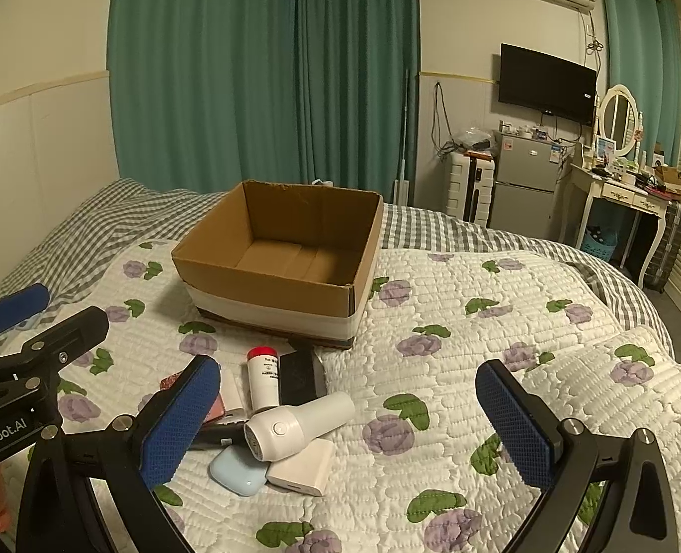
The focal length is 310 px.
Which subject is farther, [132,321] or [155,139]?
[155,139]

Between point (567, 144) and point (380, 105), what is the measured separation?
4.595 feet

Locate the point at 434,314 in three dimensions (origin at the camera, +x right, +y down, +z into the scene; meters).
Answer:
(0.123, 0.050, 0.389)

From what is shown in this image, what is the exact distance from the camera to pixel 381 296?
1.394 feet

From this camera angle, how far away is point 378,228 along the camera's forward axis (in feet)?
1.266

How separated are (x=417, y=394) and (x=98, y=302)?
1.487ft

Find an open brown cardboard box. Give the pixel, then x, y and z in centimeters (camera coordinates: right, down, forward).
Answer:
[281,279], at (-5.7, 0.3, 29.3)

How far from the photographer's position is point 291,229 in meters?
0.482

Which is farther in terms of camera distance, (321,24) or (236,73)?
(321,24)

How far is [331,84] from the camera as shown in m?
1.990

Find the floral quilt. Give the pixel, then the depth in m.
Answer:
[450, 284], 0.421 m

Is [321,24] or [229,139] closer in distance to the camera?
[229,139]

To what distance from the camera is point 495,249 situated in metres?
0.507

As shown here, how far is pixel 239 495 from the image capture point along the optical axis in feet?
0.678

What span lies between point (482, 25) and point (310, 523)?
245.6 cm

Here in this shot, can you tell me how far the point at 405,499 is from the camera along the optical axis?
0.655 ft

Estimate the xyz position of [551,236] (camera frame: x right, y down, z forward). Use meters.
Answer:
(1.530, -0.282, 1.835)

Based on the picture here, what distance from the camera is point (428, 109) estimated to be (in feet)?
6.087

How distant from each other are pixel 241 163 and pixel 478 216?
145.4 cm
